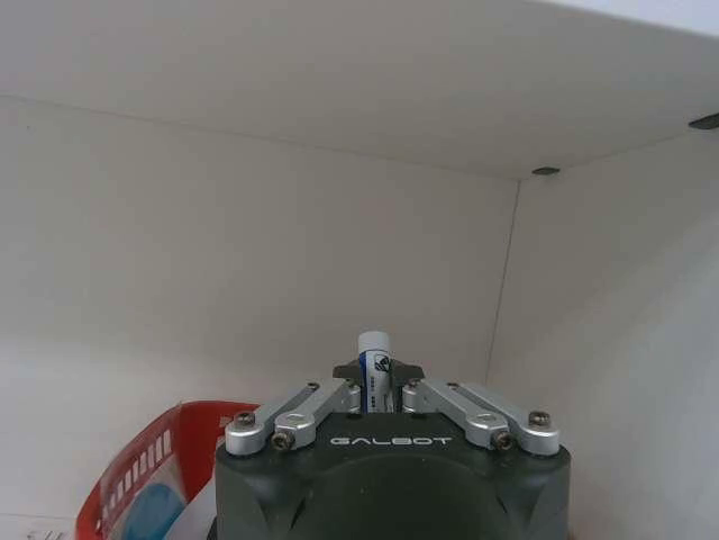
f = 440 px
So which is further, the surface at (96, 172) or the surface at (644, 441)? Answer: the surface at (96, 172)
What distance separates the surface at (61, 475) from the camera (centimeters)? Answer: 35.7 cm
Tell me the distance between the camera and the surface at (302, 149). Measure in centimeters. Answer: 35.7 cm
I'd like the distance from the camera to the surface at (174, 304). Measure in centimeters. Answer: 35.8 cm
Distance from camera to the surface at (47, 433): does it exceed 80 cm? True or false? Answer: false
What's the z-distance of the surface at (163, 219) from the camera (centimeters)? Answer: 35.1 cm
how far apart the surface at (61, 475) and the surface at (644, 441)
Measure in centimeters. Answer: 41.8 cm
